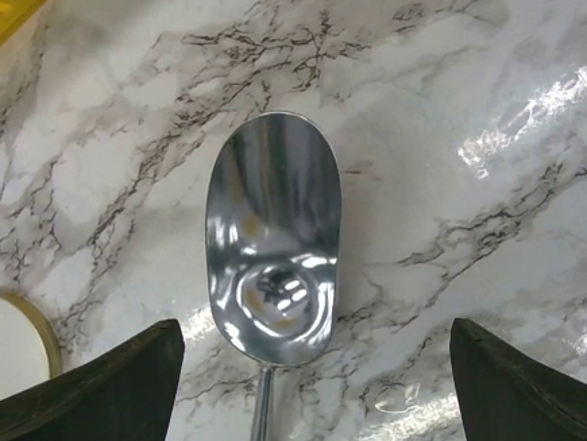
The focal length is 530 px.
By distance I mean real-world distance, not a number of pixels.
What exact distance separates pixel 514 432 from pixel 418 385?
162 millimetres

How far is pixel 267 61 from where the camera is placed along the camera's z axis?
0.271 metres

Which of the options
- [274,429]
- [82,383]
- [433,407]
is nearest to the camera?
[82,383]

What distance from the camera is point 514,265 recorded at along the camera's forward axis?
23.1cm

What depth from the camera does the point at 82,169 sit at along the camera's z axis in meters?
0.314

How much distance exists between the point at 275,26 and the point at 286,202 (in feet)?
0.344

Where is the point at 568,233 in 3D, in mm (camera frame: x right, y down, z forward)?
(120, 6, 222)

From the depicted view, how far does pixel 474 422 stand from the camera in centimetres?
11.9

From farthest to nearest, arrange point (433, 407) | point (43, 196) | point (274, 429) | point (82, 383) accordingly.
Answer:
point (43, 196), point (274, 429), point (433, 407), point (82, 383)

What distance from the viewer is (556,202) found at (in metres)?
0.224

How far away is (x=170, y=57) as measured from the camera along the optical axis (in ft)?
0.952

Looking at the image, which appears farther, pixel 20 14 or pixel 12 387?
pixel 12 387

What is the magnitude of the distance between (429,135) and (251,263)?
3.93 inches

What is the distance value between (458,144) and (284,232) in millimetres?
90

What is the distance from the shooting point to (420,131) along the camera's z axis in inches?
9.62

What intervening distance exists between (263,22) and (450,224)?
0.135 m

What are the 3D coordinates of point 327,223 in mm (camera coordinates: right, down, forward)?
(13, 1, 209)

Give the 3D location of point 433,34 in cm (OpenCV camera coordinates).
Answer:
(6.3, -8.4, 24.1)

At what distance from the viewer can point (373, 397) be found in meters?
0.256

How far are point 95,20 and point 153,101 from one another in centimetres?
5.7

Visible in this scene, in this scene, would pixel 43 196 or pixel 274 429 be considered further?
pixel 43 196

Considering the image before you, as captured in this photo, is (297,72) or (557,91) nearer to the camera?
(557,91)

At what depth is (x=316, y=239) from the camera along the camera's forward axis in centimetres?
21.6
